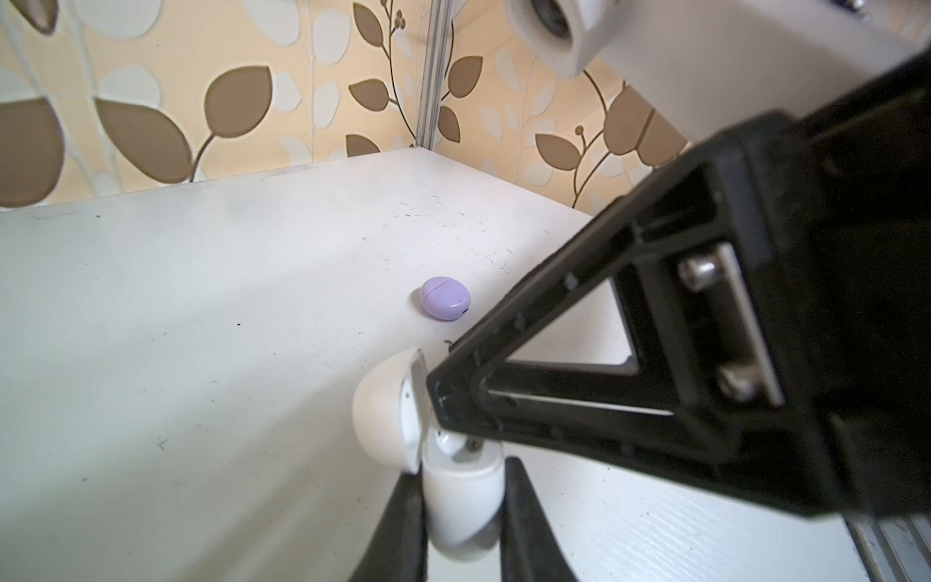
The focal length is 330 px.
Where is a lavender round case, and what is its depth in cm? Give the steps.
Position in the image: (444, 298)
Opposite edges: (420, 298), (470, 298)
Size in pixels = 470 - 420 = 50 px
True size: about 4.7 cm
Distance from the camera = focal length * true size / size in pixels = 330 * 4.7 / 50 = 31.0 cm
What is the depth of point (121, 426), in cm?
18.1
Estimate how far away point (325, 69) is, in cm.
54.2
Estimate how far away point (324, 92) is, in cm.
55.6
